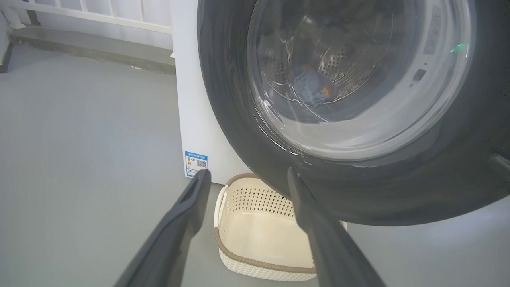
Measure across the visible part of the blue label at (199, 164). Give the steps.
Physical size: about 6.6 cm
Endpoints: (185, 164), (207, 164)
Size in the image = 207 - 185 = 22 px
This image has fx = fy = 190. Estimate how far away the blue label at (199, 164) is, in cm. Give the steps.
Depth = focal length * physical size / size in the image = 190 * 6.6 / 22 = 57.0 cm
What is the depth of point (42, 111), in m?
0.694
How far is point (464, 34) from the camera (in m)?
0.301
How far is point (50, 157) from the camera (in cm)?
56.9
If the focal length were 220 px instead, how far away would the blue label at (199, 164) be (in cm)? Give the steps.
Depth = focal length * physical size / size in the image = 220 * 6.6 / 22 = 66.0 cm
